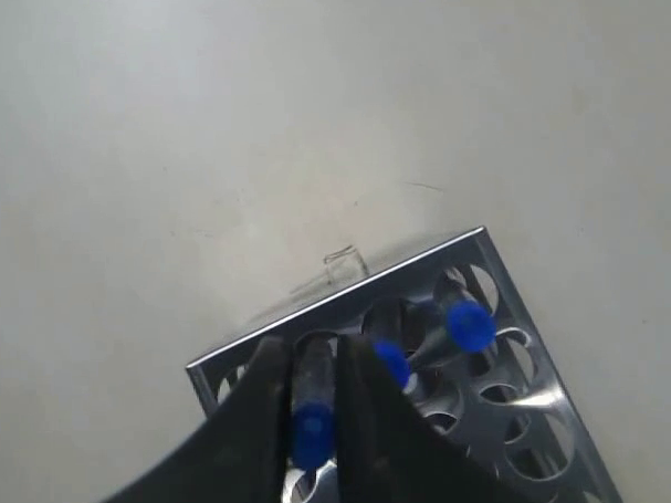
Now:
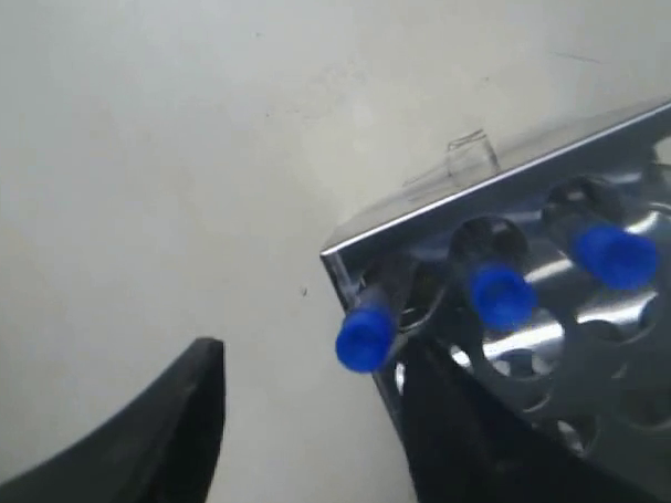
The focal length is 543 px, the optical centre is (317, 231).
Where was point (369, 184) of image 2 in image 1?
[260, 292]
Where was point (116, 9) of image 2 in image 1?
[41, 147]
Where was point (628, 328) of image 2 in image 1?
[435, 421]
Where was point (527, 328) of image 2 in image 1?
hidden
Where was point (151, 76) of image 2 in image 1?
[70, 203]
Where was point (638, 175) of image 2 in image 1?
[430, 298]
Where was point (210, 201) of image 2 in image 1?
[119, 310]
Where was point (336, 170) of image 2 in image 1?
[231, 281]
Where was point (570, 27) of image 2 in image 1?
[419, 162]
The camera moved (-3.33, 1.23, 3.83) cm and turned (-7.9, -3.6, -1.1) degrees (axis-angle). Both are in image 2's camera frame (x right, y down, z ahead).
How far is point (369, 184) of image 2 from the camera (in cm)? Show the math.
In image 1: (260, 292)
Lens distortion: small
With the camera's turn undone = (260, 292) rotated by (7.9, 3.6, 1.1) degrees = (294, 216)
Parallax in x = 294 - 369 = -75 px
Pixels from centre = 294 - 317 = -23 px
Depth = (focal length * move right - pixels from centre * move ahead) / parallax = (543 * (-3.33) - (-23) * 3.83) / (-75) = (-1808.19 - (-88.09)) / (-75) = -1720.1 / (-75) = 22.9 cm
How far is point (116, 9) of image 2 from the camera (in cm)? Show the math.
In image 1: (41, 147)
Lens distortion: small
With the camera's turn undone = (41, 147) rotated by (7.9, 3.6, 1.1) degrees = (77, 67)
Parallax in y = 67 - 9 = 58 px
Pixels from centre = 67 - 231 = -164 px
Depth = (focal length * move down - pixels from centre * move ahead) / parallax = (543 * 1.23 - (-164) * 3.83) / 58 = (667.89 - (-628.12)) / 58 = 1296.01 / 58 = 22.3 cm
